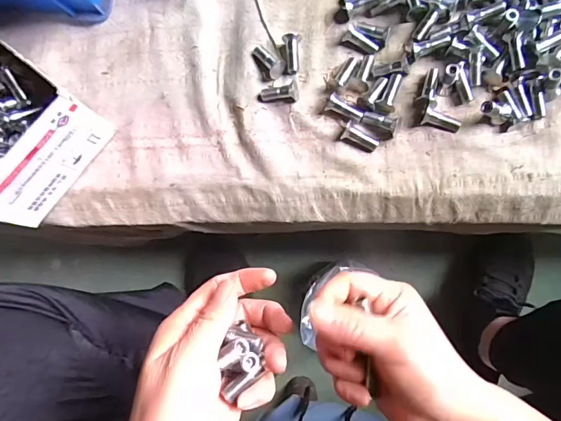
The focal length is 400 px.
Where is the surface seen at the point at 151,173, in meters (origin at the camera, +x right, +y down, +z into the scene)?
(-0.126, -0.037, 0.412)

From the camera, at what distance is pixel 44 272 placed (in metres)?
0.763

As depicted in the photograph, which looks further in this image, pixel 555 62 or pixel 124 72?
pixel 124 72

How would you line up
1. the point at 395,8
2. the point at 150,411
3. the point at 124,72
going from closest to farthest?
1. the point at 150,411
2. the point at 395,8
3. the point at 124,72

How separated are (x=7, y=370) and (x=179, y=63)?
0.309m

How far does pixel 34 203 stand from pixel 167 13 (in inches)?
9.17

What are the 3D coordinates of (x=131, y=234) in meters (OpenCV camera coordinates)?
(-0.225, 0.036, 0.637)

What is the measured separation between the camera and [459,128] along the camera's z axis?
357 mm

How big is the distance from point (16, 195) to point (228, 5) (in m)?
0.277

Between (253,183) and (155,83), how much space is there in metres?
0.152

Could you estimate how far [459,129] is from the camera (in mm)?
357

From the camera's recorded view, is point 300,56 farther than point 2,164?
Yes

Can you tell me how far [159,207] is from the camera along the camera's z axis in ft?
1.354

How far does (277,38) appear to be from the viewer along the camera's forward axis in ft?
1.344

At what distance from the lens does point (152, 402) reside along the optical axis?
21.8cm

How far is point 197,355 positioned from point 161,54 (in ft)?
1.062

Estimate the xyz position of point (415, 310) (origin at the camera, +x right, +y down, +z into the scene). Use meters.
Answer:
(0.085, 0.063, 0.248)

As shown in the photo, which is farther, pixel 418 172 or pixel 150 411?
pixel 418 172

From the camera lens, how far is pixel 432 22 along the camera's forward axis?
37.0cm

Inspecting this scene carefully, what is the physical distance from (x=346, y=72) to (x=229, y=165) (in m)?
0.143

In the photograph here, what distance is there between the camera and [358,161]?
372 millimetres

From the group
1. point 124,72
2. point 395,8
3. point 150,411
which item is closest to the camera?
point 150,411

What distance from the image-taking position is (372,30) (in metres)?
0.383
